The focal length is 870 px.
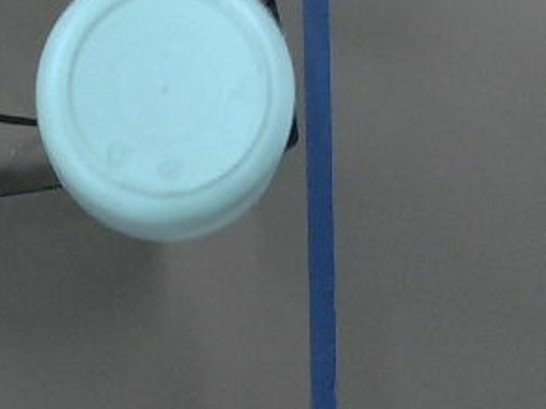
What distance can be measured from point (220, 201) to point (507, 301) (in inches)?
7.82

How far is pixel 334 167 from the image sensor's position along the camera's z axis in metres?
0.35

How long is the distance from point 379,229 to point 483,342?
5.8cm

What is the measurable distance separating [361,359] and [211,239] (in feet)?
0.24

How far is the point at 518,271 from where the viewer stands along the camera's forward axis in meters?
0.35

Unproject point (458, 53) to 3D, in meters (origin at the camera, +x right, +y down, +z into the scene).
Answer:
(0.071, -0.059, 0.345)

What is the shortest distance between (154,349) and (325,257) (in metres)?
0.08

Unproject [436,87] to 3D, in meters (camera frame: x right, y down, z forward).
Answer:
(0.063, -0.046, 0.346)

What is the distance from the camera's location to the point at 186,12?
18.5cm

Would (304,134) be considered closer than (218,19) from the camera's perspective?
No

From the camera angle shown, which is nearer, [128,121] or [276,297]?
[128,121]

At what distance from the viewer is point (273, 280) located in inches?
13.75

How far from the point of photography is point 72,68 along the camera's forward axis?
0.18m

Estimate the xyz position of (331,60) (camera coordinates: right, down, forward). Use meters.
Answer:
(0.023, -0.056, 0.343)

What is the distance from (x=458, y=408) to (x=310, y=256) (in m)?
0.08

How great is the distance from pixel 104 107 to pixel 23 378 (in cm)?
19.8

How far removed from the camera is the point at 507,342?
35.5cm

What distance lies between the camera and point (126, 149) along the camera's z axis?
18.4 centimetres

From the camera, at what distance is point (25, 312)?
13.61 inches

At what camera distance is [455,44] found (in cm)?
34.5

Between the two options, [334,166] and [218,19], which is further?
[334,166]
